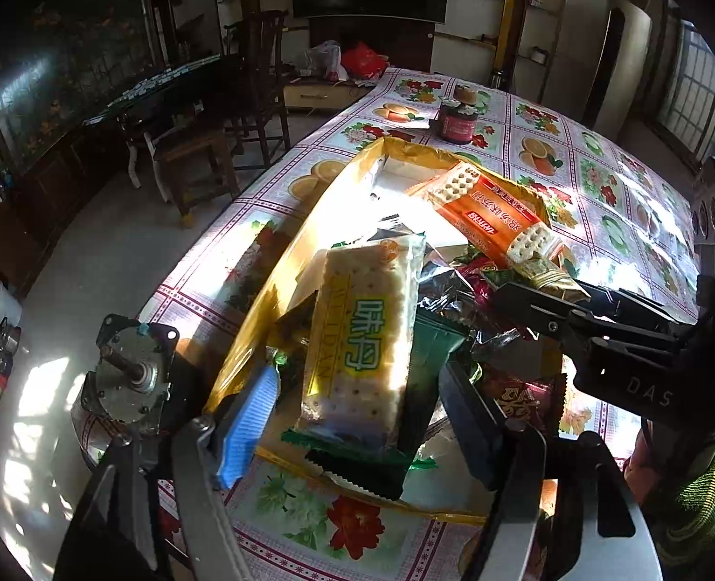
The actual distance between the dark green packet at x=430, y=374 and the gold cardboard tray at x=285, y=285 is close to 4 in.
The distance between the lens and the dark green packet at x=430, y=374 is 5 in.
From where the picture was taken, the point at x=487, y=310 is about 7 in away.
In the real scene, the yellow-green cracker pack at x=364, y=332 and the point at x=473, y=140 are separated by 16 in, point to point.
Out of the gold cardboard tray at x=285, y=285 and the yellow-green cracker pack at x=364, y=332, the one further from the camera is the gold cardboard tray.
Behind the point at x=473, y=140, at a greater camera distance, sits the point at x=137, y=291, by 27 in.
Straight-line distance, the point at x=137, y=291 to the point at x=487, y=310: 56 in.
